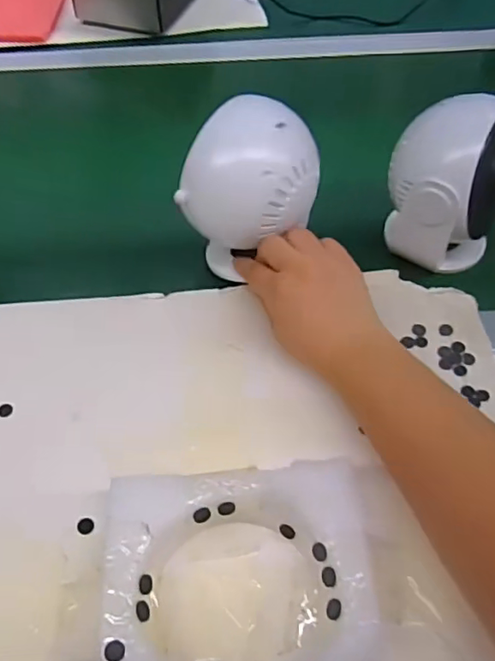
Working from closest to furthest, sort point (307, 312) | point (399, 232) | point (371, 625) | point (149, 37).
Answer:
point (371, 625) < point (307, 312) < point (399, 232) < point (149, 37)

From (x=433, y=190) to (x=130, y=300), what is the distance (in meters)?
0.246

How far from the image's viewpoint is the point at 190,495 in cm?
30.6

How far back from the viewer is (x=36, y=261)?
4.564 feet

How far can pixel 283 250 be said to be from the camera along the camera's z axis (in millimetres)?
396

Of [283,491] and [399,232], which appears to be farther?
[399,232]

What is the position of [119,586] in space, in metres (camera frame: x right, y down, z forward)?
(-0.068, 0.137, 0.277)

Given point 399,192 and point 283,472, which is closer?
point 283,472

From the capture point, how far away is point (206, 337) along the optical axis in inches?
16.33

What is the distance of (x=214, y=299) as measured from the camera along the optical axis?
0.432 meters

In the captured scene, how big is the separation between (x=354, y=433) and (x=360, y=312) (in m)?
0.085

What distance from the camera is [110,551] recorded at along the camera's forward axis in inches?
11.34

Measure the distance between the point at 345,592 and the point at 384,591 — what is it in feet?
0.147

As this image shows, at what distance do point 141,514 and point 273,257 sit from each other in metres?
0.203

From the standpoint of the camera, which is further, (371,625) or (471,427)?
(471,427)

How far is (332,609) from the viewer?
0.280 m

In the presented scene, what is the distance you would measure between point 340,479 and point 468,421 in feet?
0.266

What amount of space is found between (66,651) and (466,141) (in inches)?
16.69

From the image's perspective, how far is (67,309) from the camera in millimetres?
434

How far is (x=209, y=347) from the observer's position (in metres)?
0.409

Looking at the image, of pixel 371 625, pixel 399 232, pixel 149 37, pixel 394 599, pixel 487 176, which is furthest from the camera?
pixel 149 37

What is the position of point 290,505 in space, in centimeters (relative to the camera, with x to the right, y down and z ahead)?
(2.5, 10.2, 31.0)

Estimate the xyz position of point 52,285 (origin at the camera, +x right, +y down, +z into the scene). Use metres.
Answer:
(-0.526, -0.117, 1.437)
